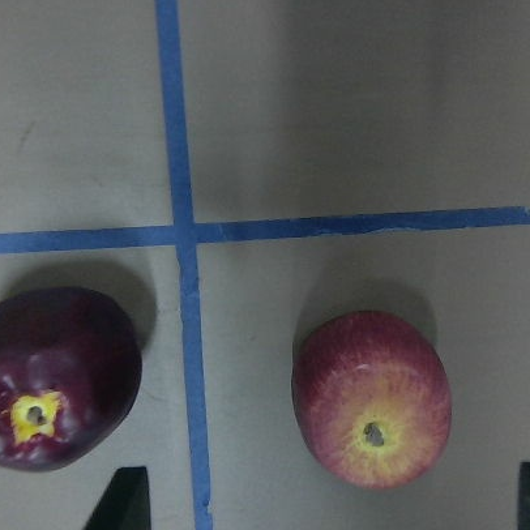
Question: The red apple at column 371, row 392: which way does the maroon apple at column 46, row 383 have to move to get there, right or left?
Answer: Right.

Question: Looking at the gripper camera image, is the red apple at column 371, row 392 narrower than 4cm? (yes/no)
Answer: No.

